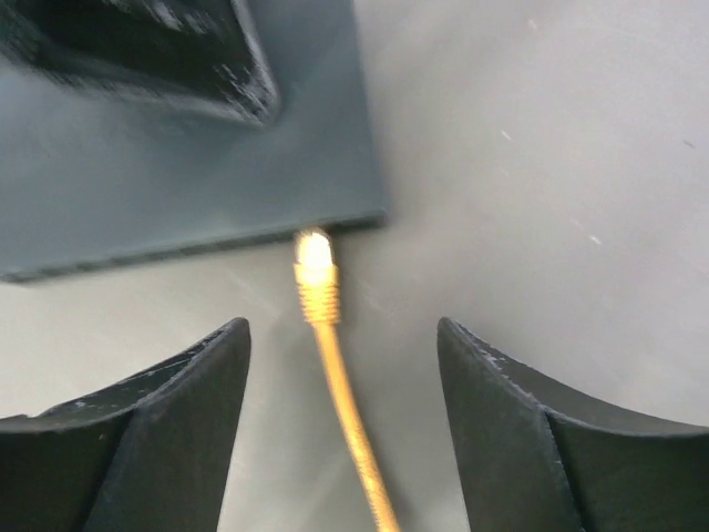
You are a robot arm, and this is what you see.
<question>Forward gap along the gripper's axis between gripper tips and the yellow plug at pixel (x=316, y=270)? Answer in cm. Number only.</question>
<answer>2.4</answer>
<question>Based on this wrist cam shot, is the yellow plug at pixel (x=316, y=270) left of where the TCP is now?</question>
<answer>Yes.</answer>
